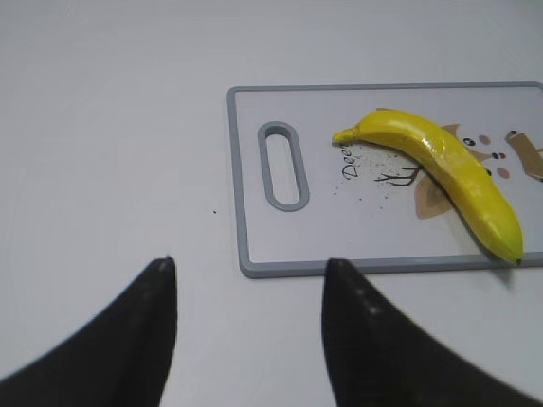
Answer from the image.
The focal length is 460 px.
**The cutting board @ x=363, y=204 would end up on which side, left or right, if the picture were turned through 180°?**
Left.

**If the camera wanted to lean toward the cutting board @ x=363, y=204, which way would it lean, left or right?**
Right.

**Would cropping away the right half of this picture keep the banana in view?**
No.

